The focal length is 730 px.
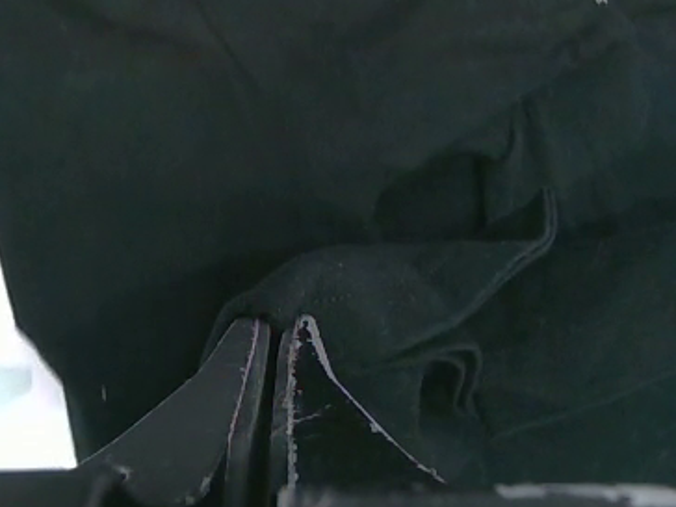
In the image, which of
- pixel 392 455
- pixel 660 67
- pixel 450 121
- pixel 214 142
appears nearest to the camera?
pixel 392 455

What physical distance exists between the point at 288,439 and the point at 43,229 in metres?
0.13

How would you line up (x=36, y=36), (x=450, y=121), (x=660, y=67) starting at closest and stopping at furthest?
(x=36, y=36) < (x=450, y=121) < (x=660, y=67)

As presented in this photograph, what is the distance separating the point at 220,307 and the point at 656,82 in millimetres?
182

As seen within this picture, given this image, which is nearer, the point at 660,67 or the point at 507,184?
the point at 507,184

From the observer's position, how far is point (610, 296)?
0.775 feet

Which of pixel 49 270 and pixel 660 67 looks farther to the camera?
pixel 660 67

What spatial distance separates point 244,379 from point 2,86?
0.400 ft

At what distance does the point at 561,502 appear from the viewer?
34 mm

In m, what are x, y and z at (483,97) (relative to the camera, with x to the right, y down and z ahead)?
(0.048, -0.051, 0.236)

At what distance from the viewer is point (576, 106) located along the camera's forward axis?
0.833 feet

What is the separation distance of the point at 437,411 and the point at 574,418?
0.06 m

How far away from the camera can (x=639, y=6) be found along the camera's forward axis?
0.863 feet

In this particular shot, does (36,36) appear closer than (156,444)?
No

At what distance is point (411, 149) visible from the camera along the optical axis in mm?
226

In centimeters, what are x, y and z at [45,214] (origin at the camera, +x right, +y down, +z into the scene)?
(-7.7, -1.0, 18.8)

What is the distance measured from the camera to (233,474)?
0.07m

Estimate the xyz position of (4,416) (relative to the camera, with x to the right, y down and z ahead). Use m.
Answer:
(-0.088, 0.043, 0.190)

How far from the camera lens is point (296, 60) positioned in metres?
0.21

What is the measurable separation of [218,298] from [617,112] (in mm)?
158

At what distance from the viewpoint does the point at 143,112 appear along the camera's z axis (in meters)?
0.20

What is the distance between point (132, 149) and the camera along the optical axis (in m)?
0.20

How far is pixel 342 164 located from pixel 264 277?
1.62 inches
